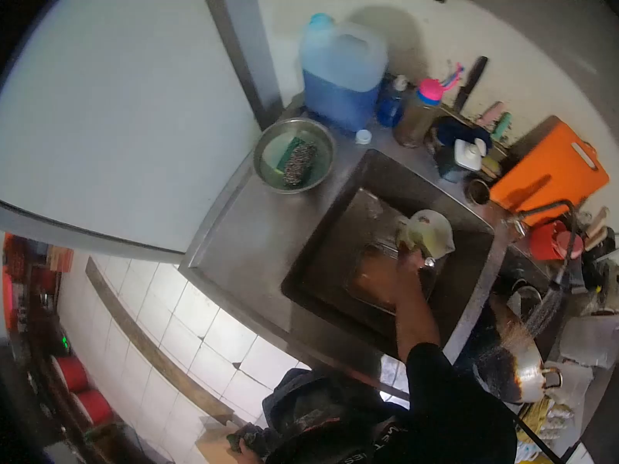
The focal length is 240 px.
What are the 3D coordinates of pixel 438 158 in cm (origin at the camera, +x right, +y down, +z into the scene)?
(35.3, -20.8, 56.5)

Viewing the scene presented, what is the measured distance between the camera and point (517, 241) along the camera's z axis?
50.2 centimetres

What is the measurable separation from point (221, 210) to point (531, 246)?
90.6cm

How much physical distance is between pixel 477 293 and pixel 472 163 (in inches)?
13.61

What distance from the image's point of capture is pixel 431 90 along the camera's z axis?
1.254 ft

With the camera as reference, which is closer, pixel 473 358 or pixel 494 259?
pixel 473 358

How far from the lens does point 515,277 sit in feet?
1.99

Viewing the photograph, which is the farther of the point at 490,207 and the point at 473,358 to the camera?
the point at 490,207

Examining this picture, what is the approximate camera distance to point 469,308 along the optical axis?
50.7cm

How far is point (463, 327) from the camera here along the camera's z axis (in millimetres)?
495

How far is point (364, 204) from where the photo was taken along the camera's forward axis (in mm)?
887

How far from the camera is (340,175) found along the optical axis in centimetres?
59.2

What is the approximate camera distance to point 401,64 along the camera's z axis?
51.0 cm

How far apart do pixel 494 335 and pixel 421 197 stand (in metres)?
0.47

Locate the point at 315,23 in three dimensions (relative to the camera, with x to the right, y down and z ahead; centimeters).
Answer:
(-0.3, -43.0, 34.6)

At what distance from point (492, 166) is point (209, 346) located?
1.73m

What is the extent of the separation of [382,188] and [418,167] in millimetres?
180

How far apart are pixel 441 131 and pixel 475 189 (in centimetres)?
19.2

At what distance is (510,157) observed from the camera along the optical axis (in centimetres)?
44.8

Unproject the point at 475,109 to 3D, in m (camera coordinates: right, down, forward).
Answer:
(0.407, -0.314, 0.425)
